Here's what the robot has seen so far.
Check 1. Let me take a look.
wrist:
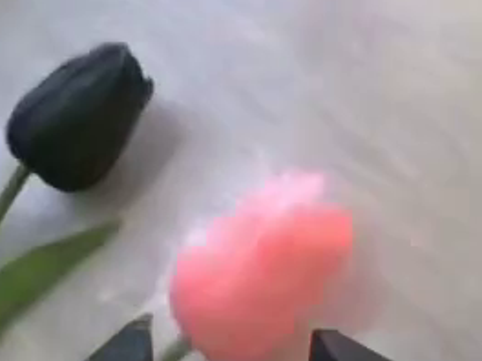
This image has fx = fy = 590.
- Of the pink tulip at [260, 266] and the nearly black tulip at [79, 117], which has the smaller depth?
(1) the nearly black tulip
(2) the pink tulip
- 2
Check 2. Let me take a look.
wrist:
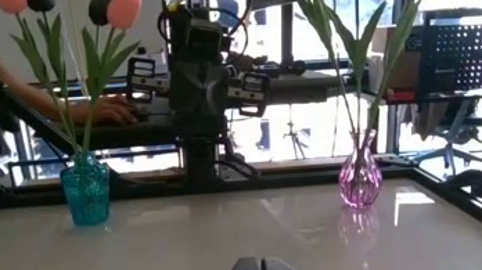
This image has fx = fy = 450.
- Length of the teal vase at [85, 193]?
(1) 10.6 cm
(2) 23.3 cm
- 1
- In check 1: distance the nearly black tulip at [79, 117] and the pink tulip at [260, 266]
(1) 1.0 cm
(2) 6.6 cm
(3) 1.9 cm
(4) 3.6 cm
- 2
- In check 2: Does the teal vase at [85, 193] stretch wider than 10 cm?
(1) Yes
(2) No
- 2
